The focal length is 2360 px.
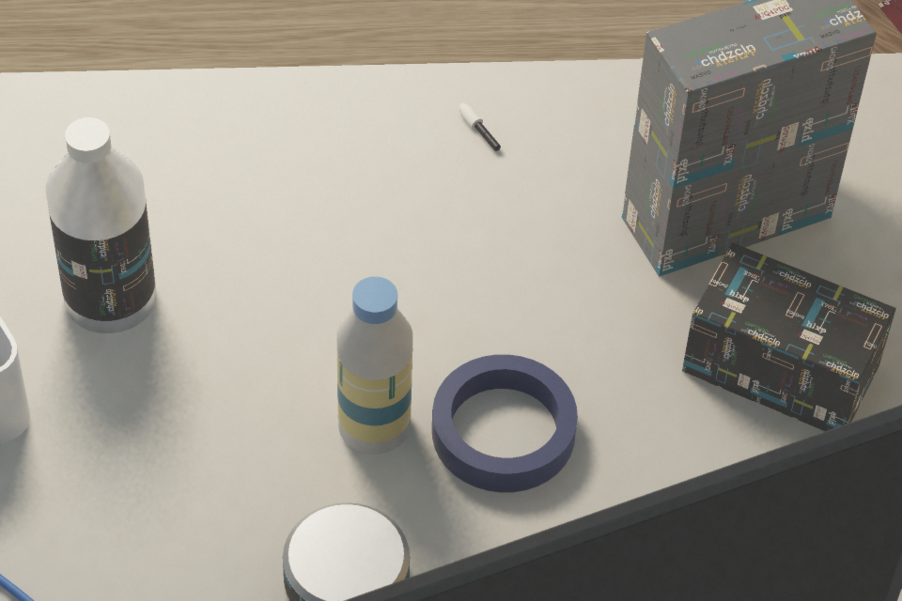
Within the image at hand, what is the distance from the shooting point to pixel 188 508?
5.363 ft

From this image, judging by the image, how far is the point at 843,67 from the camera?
166.4 cm

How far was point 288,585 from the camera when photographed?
61.83 inches

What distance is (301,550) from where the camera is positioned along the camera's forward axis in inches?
62.04

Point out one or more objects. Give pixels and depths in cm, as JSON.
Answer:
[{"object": "bottle", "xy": [374, 369], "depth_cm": 158.6}, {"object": "can", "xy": [343, 553], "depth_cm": 157.5}]

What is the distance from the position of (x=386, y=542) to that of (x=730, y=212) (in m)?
0.38

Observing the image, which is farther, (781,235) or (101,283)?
(781,235)

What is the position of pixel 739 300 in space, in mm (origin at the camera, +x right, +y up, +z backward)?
(204, 0, -1669)

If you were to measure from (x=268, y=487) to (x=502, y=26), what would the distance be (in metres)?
1.64

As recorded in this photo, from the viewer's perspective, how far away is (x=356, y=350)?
5.185 feet

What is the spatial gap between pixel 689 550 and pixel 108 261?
67.2 centimetres

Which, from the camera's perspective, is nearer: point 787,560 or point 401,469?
point 787,560

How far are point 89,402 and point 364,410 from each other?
0.681 ft

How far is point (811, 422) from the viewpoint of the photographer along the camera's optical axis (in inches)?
66.47

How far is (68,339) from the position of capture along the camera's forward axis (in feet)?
5.64

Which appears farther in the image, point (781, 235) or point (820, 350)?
point (781, 235)

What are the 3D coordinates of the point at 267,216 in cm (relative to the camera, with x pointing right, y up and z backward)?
(-14.0, 6.4, -179.6)

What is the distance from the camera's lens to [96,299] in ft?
5.55
